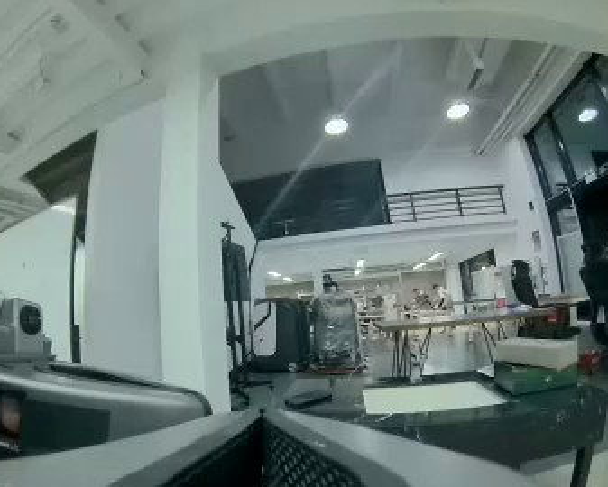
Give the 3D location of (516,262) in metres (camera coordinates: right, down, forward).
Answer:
(2.153, 0.139, 2.441)

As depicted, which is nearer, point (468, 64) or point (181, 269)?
point (181, 269)

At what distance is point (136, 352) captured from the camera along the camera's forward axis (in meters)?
1.38

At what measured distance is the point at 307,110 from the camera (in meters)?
5.73

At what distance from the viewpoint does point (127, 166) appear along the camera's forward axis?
1.59 metres

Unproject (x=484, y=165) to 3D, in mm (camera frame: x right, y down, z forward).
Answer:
(4719, -2112, 6570)

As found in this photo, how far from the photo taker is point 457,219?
20.569 ft

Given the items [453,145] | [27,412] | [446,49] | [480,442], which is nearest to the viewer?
[27,412]

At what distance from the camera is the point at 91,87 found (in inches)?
56.36

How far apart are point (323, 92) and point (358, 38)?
4.32 meters

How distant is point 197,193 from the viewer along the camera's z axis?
116.4 cm

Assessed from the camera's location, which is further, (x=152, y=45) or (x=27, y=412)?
(x=152, y=45)

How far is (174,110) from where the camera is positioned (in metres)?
1.29

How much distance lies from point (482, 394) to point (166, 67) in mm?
2215

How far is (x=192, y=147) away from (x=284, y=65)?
440.0cm

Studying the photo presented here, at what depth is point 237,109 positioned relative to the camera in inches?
214.61

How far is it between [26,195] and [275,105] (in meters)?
4.75

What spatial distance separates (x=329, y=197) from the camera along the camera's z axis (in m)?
6.88

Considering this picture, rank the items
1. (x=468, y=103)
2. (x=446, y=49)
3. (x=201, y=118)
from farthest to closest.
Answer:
(x=468, y=103) → (x=446, y=49) → (x=201, y=118)

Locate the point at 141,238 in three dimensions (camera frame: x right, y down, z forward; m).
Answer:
(-0.983, -0.046, 1.488)

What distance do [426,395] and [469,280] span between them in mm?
6926

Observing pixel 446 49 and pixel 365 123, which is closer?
pixel 446 49

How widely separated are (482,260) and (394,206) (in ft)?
8.91
